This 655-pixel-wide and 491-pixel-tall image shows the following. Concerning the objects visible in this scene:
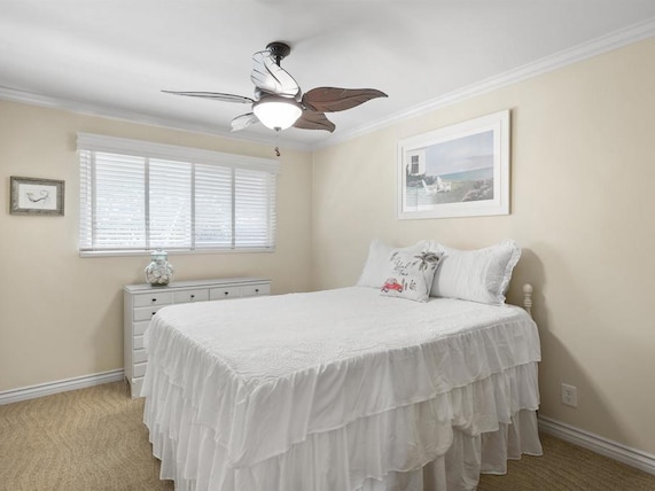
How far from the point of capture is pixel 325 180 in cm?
464

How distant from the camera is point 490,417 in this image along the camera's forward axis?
210 cm

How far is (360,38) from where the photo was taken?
7.59 ft

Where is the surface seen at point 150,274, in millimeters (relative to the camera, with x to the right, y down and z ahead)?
(-1606, 266, 3436)

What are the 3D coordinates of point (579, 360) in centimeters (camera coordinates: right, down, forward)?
(162, 74, 253)

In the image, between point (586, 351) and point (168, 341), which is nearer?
point (168, 341)

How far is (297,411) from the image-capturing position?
142 cm

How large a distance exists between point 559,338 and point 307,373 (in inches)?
78.2

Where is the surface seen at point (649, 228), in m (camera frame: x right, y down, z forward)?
(1.83, -0.09, 2.24)

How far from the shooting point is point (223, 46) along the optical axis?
2381 millimetres

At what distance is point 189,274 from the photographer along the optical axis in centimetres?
392

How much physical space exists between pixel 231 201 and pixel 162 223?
787 millimetres

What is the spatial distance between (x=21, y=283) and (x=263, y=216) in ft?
7.70

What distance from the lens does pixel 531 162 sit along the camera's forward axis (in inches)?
108

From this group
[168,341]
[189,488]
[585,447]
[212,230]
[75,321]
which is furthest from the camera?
[212,230]

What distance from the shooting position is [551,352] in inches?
105

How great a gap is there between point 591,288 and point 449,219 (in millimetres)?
1136

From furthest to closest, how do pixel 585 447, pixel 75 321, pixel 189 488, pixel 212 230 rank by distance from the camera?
1. pixel 212 230
2. pixel 75 321
3. pixel 585 447
4. pixel 189 488

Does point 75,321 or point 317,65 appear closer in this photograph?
point 317,65

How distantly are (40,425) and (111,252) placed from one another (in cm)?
145

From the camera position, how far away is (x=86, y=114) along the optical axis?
3.35 m

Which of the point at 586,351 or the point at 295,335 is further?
the point at 586,351

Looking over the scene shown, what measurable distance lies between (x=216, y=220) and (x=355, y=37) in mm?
2485
